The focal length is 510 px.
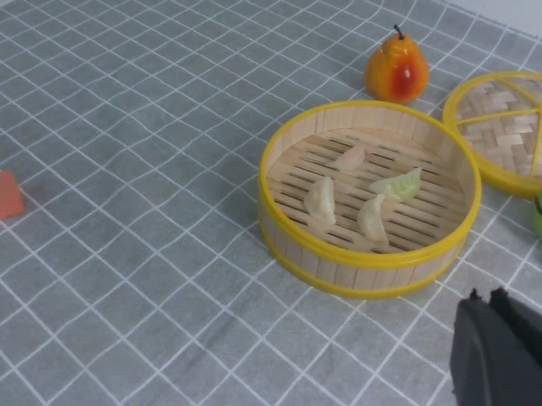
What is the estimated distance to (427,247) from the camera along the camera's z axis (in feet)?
1.47

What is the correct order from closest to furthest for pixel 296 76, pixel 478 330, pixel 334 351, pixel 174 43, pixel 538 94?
pixel 478 330 < pixel 334 351 < pixel 538 94 < pixel 296 76 < pixel 174 43

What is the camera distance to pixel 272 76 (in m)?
0.74

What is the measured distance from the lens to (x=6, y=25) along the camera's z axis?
32.99 inches

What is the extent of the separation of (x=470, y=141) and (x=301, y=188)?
0.22m

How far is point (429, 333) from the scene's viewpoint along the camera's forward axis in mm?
465

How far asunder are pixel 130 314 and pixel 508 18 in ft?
2.21

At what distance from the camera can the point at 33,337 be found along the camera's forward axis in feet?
1.53

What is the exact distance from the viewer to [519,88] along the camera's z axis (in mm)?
650

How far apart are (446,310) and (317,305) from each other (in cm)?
12.3

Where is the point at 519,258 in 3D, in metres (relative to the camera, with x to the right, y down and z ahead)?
(0.254, 0.057, 0.520)

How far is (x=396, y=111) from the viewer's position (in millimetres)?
580

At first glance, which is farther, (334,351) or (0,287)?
(0,287)

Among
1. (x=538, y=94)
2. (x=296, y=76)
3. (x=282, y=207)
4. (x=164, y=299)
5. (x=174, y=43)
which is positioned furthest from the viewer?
(x=174, y=43)

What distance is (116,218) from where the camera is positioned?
22.07 inches

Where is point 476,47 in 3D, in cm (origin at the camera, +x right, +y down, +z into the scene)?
(30.6, -23.2, 76.2)

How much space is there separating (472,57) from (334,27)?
0.719 feet

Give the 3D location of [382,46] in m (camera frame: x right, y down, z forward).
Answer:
(0.141, -0.198, 0.649)

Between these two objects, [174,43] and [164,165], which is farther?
[174,43]

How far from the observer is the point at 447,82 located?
2.347ft

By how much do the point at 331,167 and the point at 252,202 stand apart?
0.10 m

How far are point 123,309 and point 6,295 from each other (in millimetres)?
115

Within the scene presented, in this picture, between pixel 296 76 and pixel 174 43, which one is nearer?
pixel 296 76
